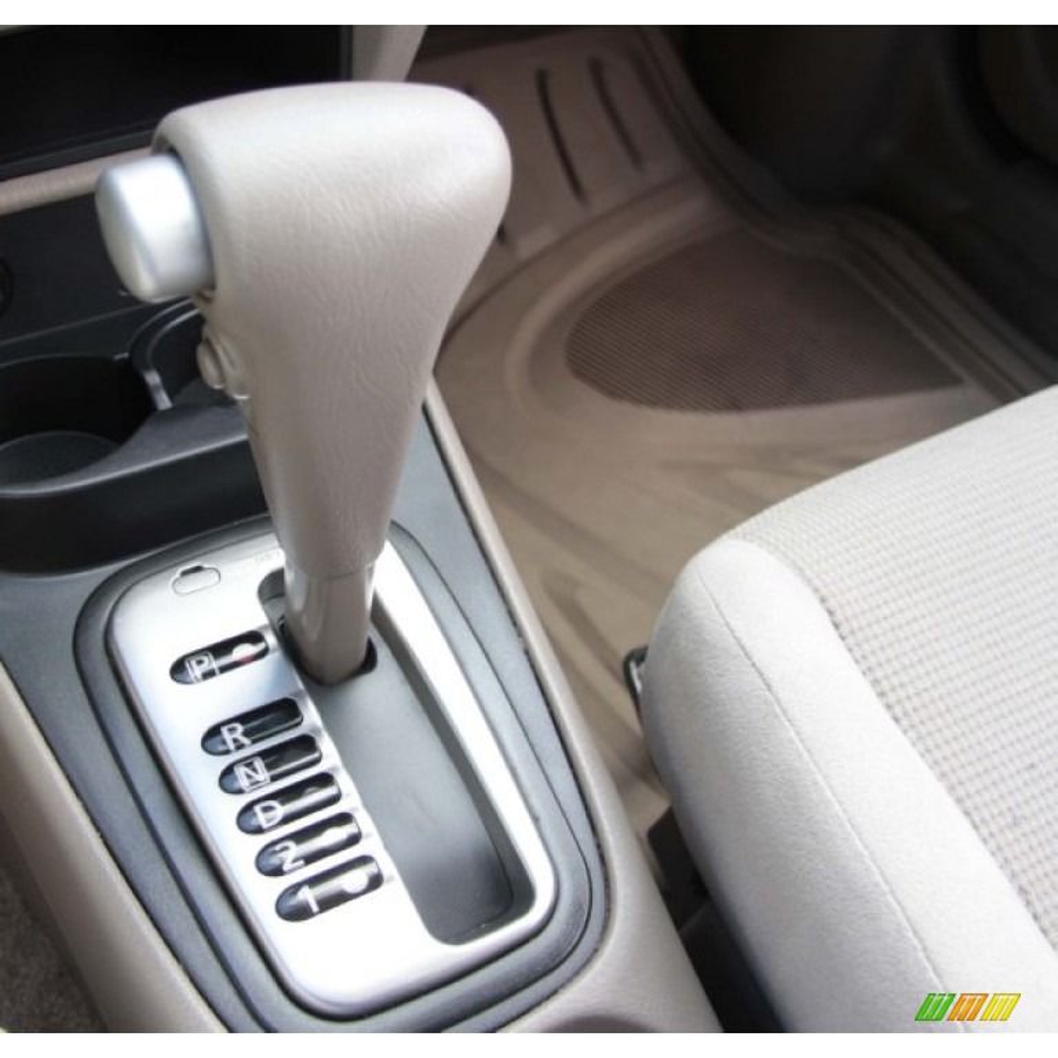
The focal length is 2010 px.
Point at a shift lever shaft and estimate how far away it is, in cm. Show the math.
Pixel: (317, 299)
Edges: (309, 88), (335, 681)
Size in the image = √((335 - 309)² + (681 - 88)²) = 594 px
True size ≈ 14.6 cm
Distance = focal length × true size / size in the image = 2010 × 14.6 / 594 = 49.4 cm
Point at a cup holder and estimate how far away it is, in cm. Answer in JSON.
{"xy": [35, 418], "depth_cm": 73.3}
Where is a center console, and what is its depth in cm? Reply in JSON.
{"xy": [189, 551], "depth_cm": 68.9}
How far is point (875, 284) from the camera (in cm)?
106.3
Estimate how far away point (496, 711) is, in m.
0.676
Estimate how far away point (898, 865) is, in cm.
59.5
